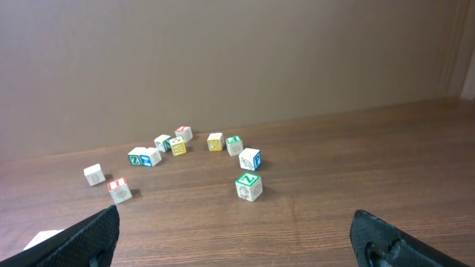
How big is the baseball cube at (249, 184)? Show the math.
Physical span ~ 4.2 cm
Edges: (249, 173), (249, 200)
Span in the image = 200 - 173 = 27 px
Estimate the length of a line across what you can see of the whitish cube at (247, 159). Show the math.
Physical span ~ 4.0 cm
Edges: (239, 159), (260, 159)
Span in the image = 260 - 239 = 21 px
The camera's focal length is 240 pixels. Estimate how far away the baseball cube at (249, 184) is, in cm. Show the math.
Depth = focal length * physical span / span in the image = 240 * 4.2 / 27 = 37.3 cm
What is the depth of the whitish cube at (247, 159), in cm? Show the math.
Depth = focal length * physical span / span in the image = 240 * 4.0 / 21 = 45.7 cm
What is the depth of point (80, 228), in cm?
7.3
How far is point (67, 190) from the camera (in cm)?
49.0
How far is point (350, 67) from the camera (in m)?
0.570
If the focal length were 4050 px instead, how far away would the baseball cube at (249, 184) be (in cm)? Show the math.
Depth = focal length * physical span / span in the image = 4050 * 4.2 / 27 = 630.0 cm
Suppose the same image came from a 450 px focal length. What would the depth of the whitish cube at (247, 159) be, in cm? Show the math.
Depth = focal length * physical span / span in the image = 450 * 4.0 / 21 = 85.7 cm
